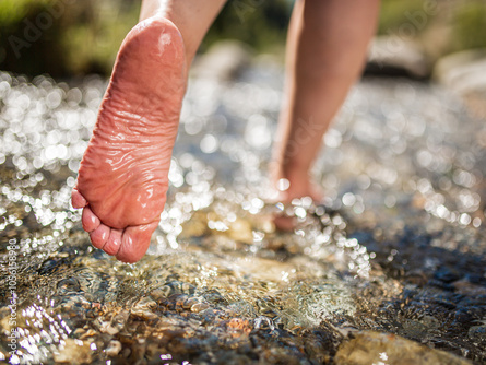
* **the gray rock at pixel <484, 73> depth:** 2.6 meters
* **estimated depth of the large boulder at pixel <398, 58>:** 2.9 meters
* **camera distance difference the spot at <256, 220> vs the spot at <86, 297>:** 0.3 meters
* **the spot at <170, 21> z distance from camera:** 0.9 meters
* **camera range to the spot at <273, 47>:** 3.8 meters
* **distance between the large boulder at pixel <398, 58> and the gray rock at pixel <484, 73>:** 0.5 meters
